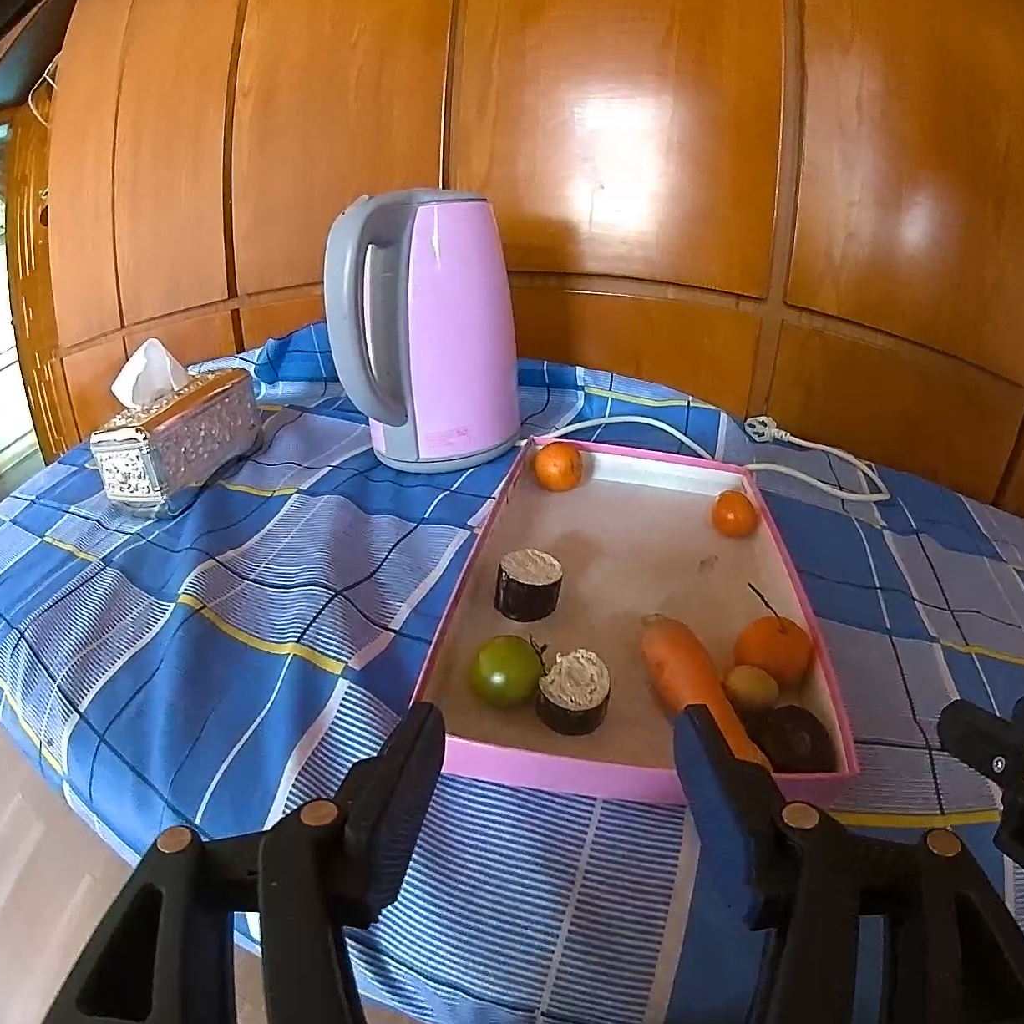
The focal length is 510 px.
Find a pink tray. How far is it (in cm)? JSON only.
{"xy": [629, 778], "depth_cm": 18.2}
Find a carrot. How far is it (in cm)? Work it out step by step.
Pixel: (683, 673)
Edge pixels: (672, 713), (723, 685)
Apparent span = sqrt((723 - 672)^2 + (713 - 685)^2) = 58 px
Actual span ≈ 2.6 cm
Distance = focal length * actual span / apparent span = 510 * 2.6 / 58 = 22.9 cm
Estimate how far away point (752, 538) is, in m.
0.363
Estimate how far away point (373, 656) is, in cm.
25.1
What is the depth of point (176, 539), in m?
0.359
